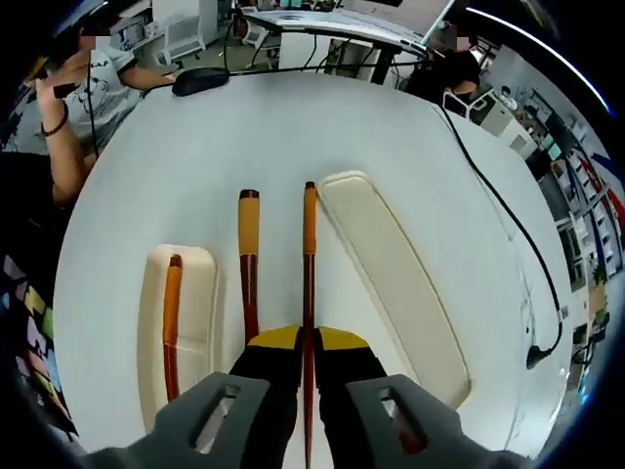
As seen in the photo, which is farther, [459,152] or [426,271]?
[459,152]

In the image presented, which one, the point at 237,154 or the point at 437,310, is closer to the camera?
the point at 437,310

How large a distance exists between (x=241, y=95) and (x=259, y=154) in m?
0.140

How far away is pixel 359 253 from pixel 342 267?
18 mm

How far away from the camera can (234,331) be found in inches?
4.41

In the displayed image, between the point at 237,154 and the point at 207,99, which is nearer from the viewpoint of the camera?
the point at 237,154

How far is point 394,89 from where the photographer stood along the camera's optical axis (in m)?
0.326

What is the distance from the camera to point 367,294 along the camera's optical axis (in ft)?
0.445

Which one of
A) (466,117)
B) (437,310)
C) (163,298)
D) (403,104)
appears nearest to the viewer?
(163,298)

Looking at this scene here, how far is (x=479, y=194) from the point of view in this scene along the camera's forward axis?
0.711 ft

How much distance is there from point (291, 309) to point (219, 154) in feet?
0.498

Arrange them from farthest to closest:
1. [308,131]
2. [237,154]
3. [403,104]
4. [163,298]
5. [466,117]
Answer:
[466,117]
[403,104]
[308,131]
[237,154]
[163,298]

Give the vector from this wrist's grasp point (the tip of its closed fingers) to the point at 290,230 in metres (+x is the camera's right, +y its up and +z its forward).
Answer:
(-0.026, 0.058, 0.021)

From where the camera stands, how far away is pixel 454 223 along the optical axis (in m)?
0.180

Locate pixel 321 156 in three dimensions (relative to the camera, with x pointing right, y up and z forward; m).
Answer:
(0.011, 0.074, 0.188)

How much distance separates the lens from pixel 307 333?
0.385 ft

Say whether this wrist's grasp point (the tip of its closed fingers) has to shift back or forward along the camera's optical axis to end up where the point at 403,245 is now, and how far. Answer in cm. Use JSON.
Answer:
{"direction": "forward", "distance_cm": 3.0}

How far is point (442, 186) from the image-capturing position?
20.3cm

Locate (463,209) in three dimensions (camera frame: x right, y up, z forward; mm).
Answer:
(182, 29, 194)

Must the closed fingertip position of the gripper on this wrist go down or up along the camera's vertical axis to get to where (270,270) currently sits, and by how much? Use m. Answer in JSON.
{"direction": "up", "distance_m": 0.031}

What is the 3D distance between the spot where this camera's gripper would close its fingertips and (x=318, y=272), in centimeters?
3.2

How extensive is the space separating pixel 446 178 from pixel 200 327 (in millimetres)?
294

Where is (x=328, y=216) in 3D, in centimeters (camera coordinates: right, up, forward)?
(1.4, 1.4, 15.9)

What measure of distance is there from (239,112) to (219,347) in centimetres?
24.2

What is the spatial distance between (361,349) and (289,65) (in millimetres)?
1969

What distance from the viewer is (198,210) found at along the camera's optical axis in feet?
0.473

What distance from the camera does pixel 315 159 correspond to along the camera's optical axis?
18.5 cm
